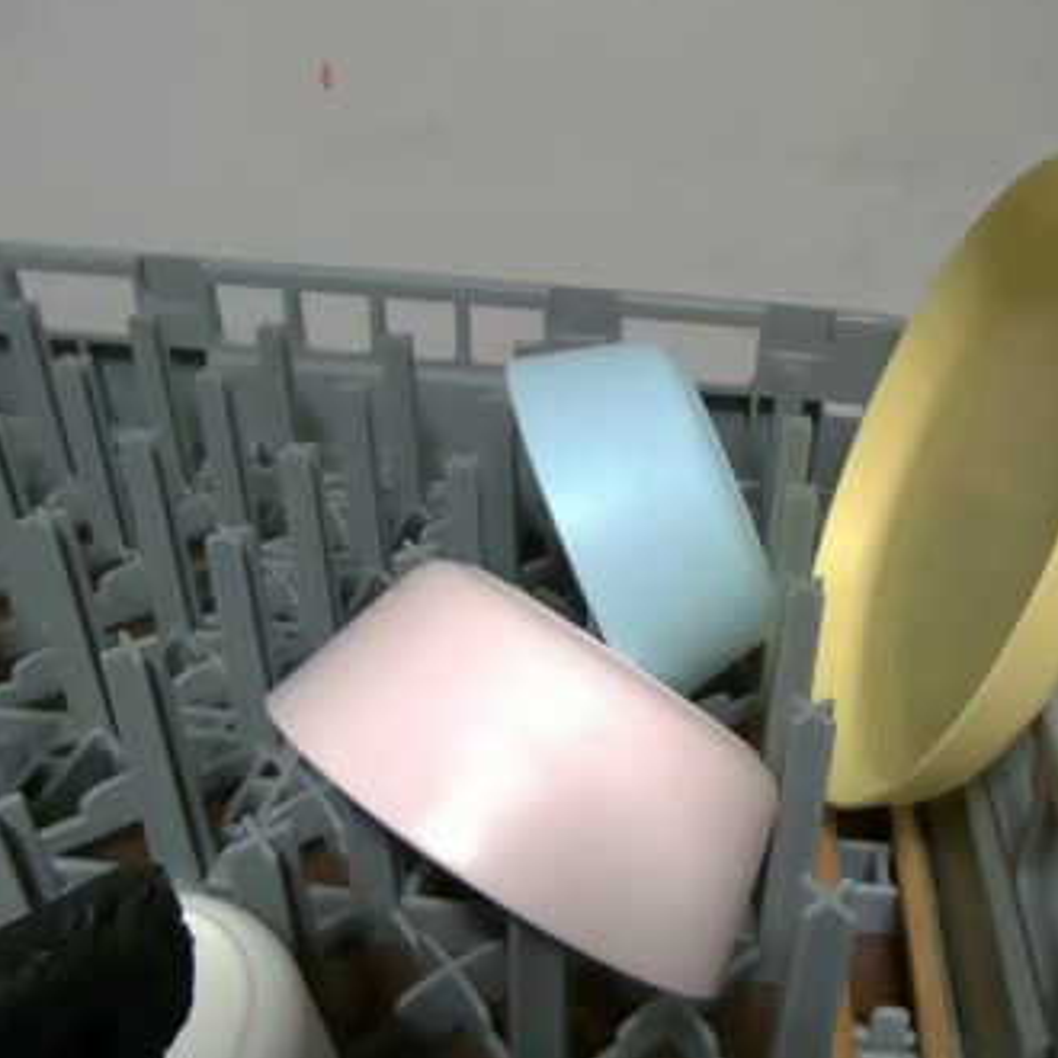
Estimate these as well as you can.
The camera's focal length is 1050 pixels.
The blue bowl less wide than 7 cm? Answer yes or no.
yes
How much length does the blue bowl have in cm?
10.1
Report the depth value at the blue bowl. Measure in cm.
27.1
